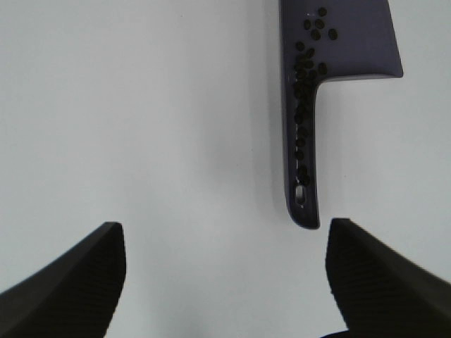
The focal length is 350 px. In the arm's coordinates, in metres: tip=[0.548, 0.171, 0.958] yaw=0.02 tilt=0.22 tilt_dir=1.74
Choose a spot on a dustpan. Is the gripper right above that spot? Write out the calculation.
Dustpan: at (352, 42)
Going straight down, the gripper lands at: (227, 151)
Gap right in the image ≈ 0.120 m
Gap up in the image ≈ 0.111 m
Image right, in the arm's axes = (cos(yaw), sin(yaw)) = (cos(0.02), sin(0.02)) = (1.000, 0.020)
Image up, in the arm's axes = (-sin(yaw), cos(yaw)) = (-0.020, 1.000)
Move = gap right × image right + gap up × image up = 0.120 × (1.000, 0.020) + 0.111 × (-0.020, 1.000) = (0.118, 0.113) m
Target = tip + move = (0.548, 0.171) + (0.118, 0.113) = (0.666, 0.284) m
Distance to move = √(0.118² + 0.113²) = 0.163 m
Lined up (within 0.02 m)? 0.163 ≥ 0.02, so no
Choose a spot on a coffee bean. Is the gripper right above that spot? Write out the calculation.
Coffee bean: at (311, 75)
Going straight down, the gripper lands at: (227, 151)
Gap right in the image ≈ 0.080 m
Gap up in the image ≈ 0.077 m
Image right, in the arm's axes = (cos(yaw), sin(yaw)) = (cos(0.02), sin(0.02)) = (1.000, 0.020)
Image up, in the arm's axes = (-sin(yaw), cos(yaw)) = (-0.020, 1.000)
Move = gap right × image right + gap up × image up = 0.080 × (1.000, 0.020) + 0.077 × (-0.020, 1.000) = (0.078, 0.079) m
Target = tip + move = (0.548, 0.171) + (0.078, 0.079) = (0.626, 0.250) m
Distance to move = √(0.078² + 0.079²) = 0.111 m
Lined up (within 0.02 m)? 0.111 ≥ 0.02, so no
